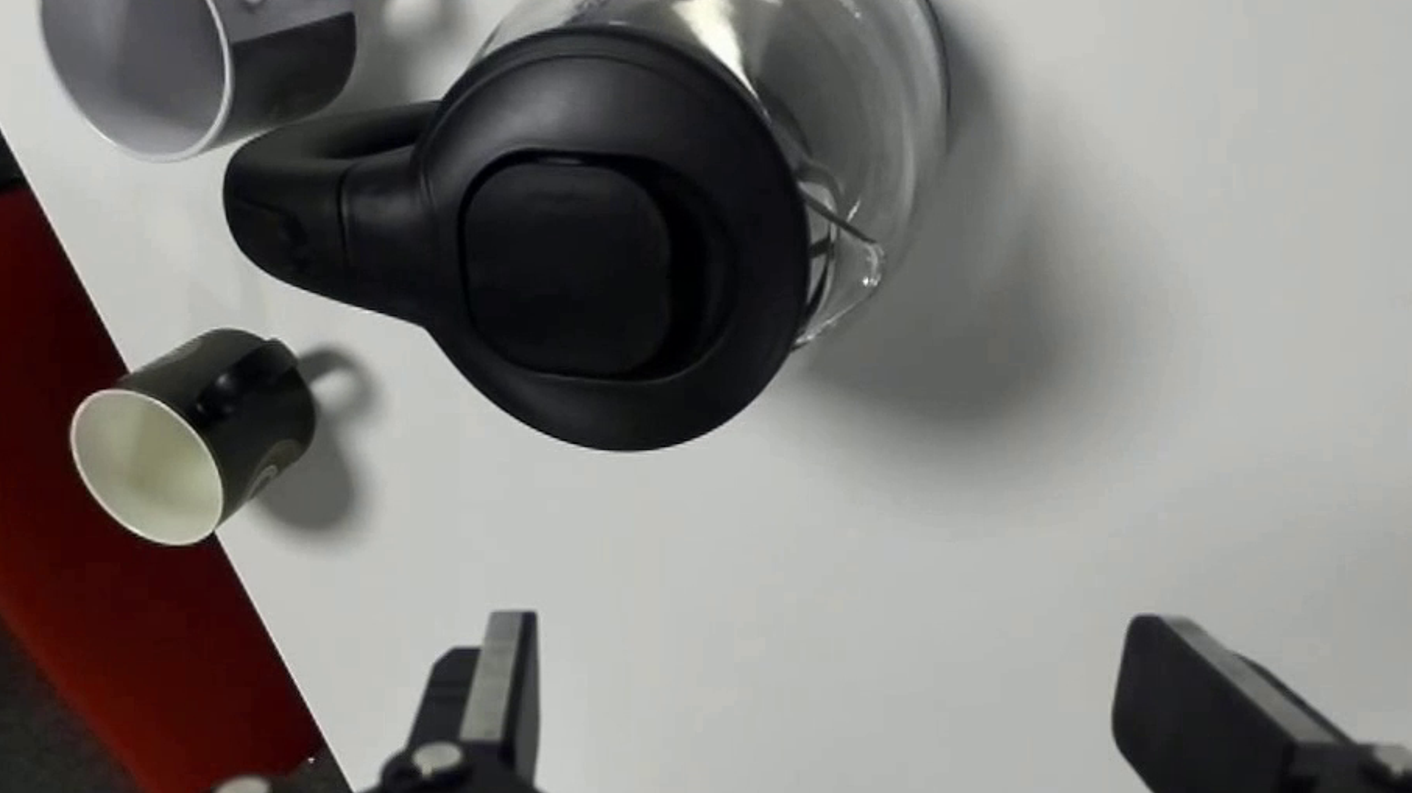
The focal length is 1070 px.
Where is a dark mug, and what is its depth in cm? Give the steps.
Location: (239, 416)
Opposite edges: (92, 498), (303, 381)
Size in the image = sqrt((303 - 92)**2 + (498 - 381)**2) = 241 px
Actual size ~ 12.7 cm
Depth = focal length * actual size / size in the image = 1070 * 12.7 / 241 = 56.4 cm
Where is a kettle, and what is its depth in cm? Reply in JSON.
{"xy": [635, 236], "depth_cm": 25.9}
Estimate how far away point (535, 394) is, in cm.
29.7
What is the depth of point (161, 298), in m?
0.595
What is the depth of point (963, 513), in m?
0.512
